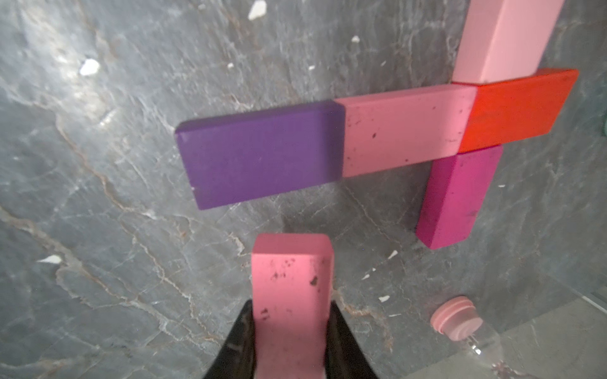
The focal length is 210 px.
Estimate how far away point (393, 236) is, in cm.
14.1
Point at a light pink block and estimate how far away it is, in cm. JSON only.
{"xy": [509, 28], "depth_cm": 8.0}
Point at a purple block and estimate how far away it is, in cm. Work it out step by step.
Location: (270, 152)
Opposite edges: (184, 166), (343, 143)
Apparent size = √((343 − 184)² + (166 − 143)²) = 161 px
Physical size ≈ 5.9 cm
Distance from the camera = focal length × physical size ÷ apparent size = 210 × 5.9 ÷ 161 = 7.7 cm
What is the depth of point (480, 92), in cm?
8.9
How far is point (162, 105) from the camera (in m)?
0.077
